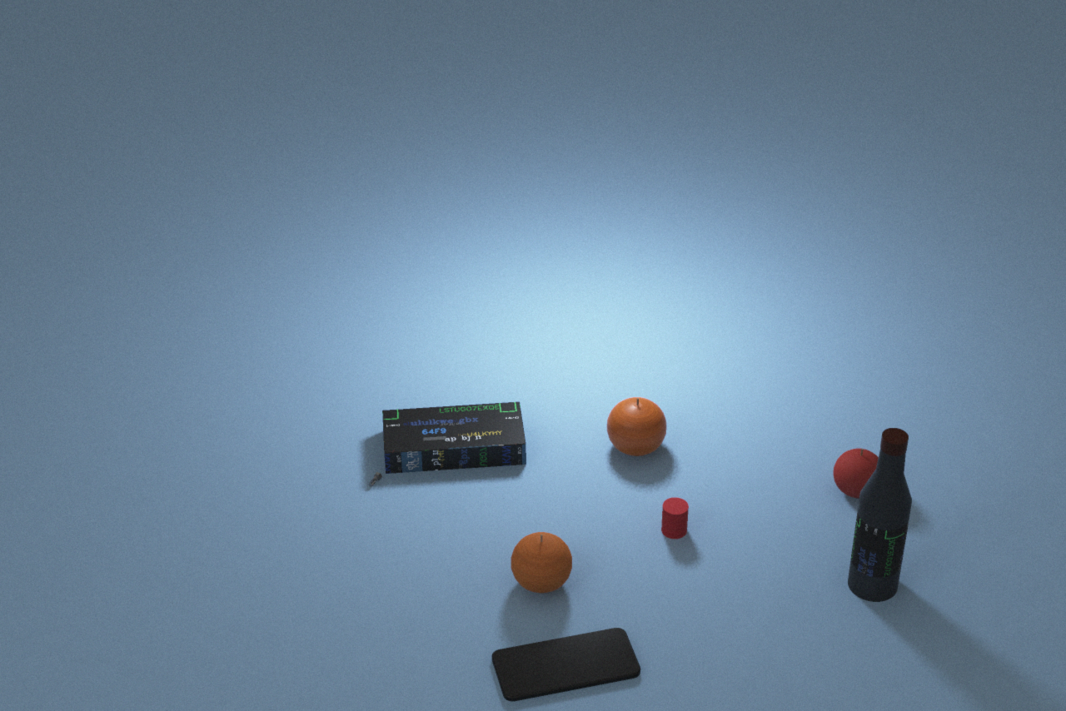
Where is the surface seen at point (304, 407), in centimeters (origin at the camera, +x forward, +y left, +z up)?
(239.8, 31.4, -7.1)

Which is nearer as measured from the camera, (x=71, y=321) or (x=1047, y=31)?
(x=71, y=321)

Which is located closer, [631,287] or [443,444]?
[443,444]

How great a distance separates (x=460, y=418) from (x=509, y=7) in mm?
1341

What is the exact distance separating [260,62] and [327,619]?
4.817 ft

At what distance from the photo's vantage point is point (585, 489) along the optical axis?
7.405 ft

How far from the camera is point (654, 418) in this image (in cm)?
227.2

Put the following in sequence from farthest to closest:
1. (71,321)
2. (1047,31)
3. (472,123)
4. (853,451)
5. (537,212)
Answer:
1. (1047,31)
2. (472,123)
3. (537,212)
4. (71,321)
5. (853,451)

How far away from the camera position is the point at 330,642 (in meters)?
2.039

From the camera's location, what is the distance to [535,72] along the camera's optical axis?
319.6cm

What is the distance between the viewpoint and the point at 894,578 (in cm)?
207.4

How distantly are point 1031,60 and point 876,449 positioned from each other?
3.996 ft

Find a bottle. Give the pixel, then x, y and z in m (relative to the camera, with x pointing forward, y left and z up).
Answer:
[882, 523], at (2.015, -0.403, -0.194)

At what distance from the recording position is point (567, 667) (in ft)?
6.544

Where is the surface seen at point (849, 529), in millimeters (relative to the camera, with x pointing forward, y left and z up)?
(2193, -398, -218)

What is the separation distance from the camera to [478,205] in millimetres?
2822

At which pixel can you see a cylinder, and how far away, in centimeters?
(674, 518), 215.9 centimeters

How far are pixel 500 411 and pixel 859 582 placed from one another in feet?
1.754

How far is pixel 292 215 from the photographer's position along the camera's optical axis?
280.0cm
